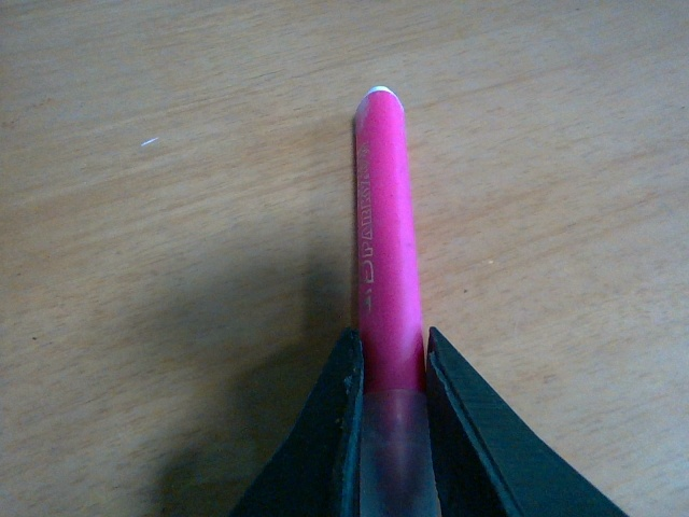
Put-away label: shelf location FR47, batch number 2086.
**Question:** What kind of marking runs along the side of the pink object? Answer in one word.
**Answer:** Lettering

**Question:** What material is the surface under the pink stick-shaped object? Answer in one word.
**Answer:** Wood

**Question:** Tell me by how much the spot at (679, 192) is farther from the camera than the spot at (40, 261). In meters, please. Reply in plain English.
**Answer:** About 0.022 m further away.

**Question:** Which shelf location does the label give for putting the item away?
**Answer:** The label gives shelf location FR47.

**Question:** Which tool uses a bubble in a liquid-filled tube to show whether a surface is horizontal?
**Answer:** A spirit level

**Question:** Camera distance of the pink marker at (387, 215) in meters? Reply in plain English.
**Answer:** Roughly 0.110 m from the viewpoint.

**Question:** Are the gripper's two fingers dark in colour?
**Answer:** Yes, they are dark.

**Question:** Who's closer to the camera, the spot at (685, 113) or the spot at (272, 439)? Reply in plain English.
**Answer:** It looks like the spot at (272, 439) is nearer.

